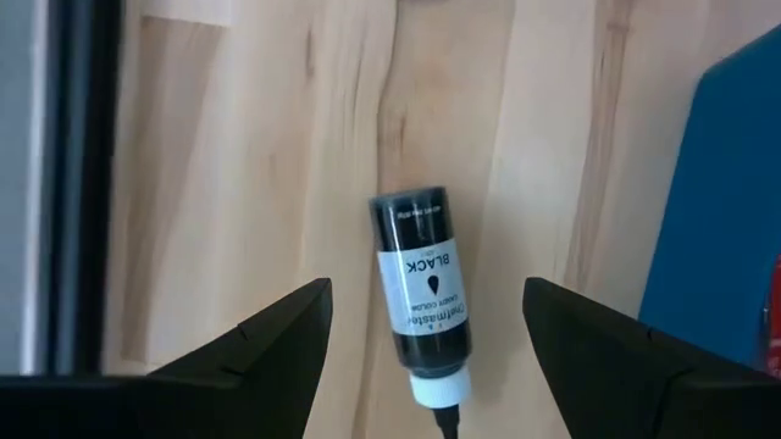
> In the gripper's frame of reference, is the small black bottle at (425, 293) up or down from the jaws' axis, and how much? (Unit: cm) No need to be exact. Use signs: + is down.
3
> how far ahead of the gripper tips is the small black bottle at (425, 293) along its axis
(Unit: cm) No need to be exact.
5
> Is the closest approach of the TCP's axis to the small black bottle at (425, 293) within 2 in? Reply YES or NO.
YES
